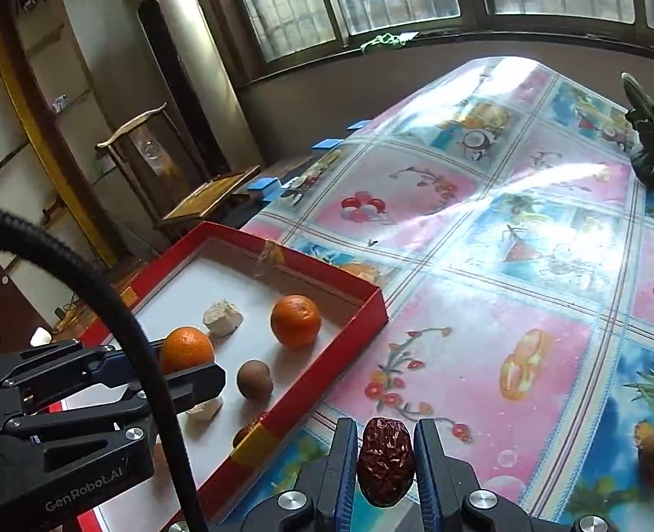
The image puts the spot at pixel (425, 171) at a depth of 14.4 inches.
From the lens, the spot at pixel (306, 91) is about 65.8 inches away.
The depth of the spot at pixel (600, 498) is 4.2 inches.
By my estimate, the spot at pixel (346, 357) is 8.7 inches from the camera.
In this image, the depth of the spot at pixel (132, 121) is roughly 57.3 inches.
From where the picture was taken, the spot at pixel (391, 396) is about 7.8 inches away.
